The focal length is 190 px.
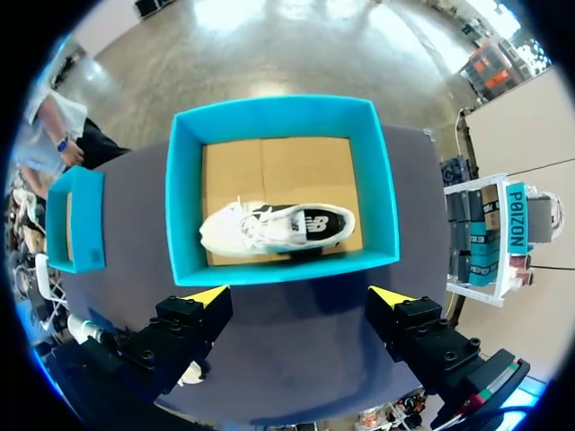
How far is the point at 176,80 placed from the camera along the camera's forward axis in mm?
1160

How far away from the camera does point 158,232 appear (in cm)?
37.3

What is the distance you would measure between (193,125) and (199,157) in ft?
0.305

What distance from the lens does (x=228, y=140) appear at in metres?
0.388

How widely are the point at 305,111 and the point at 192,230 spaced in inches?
12.48

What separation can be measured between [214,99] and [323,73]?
99.2 cm

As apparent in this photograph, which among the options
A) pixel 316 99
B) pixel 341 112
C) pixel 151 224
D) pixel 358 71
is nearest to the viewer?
pixel 316 99

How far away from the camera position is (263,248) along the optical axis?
12.14 inches

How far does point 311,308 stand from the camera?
40.4 centimetres

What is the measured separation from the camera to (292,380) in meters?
0.388

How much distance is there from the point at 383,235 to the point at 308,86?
59.68 inches

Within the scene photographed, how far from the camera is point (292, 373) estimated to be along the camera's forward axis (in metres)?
0.390

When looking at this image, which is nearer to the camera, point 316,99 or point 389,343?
point 389,343

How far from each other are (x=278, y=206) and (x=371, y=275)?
276 mm

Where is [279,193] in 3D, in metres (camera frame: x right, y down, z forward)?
(-0.044, -0.059, 0.405)

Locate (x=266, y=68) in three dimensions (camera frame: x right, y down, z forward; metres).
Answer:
(-0.301, -1.357, 1.265)

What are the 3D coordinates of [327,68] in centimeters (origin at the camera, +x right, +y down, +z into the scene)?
(25.5, -142.4, 133.6)

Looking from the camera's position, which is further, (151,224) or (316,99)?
(151,224)

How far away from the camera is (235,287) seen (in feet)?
1.275

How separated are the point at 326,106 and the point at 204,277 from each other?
374 millimetres

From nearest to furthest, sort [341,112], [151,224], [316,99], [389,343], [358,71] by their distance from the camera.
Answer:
[389,343] → [316,99] → [341,112] → [151,224] → [358,71]

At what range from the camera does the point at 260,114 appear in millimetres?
313

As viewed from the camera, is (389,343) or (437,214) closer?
(389,343)
